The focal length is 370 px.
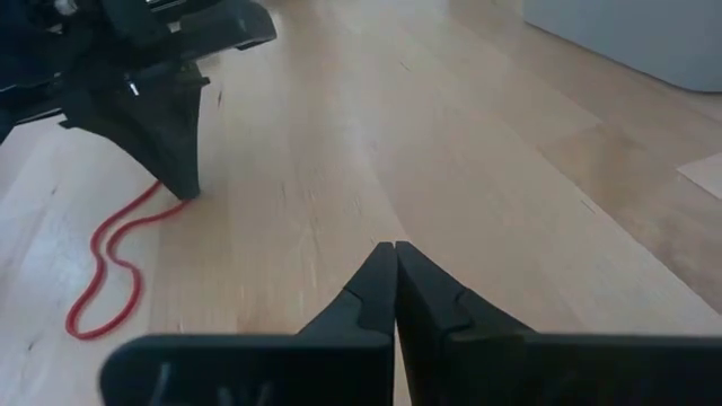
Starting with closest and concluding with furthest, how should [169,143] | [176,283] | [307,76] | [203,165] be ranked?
[176,283] < [169,143] < [203,165] < [307,76]

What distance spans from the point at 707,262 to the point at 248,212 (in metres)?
0.229

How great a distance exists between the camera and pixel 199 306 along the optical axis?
0.186m

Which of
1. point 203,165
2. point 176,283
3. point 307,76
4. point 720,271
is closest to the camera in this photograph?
point 720,271

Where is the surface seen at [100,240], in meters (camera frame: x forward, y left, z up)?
(0.237, 0.169, -0.024)

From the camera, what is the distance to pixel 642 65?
0.786 ft

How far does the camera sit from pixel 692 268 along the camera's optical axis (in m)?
0.152

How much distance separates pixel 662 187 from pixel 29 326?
342mm

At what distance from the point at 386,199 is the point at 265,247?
7.4cm

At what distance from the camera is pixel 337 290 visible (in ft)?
0.583

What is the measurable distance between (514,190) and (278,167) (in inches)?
6.01

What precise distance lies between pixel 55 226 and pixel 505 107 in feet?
1.075

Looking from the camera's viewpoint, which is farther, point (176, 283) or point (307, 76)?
point (307, 76)

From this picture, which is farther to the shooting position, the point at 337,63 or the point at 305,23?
the point at 305,23

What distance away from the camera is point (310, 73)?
343 mm

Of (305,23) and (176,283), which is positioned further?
(305,23)

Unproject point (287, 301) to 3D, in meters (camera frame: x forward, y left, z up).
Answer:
(0.179, 0.035, -0.048)

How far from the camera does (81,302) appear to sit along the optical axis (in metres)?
0.204

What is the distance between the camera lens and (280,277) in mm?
189

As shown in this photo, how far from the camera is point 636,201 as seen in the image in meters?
0.179

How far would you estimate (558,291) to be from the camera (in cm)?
15.6

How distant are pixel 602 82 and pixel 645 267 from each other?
5.96 inches

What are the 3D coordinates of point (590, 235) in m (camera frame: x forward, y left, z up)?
(0.172, -0.109, -0.015)
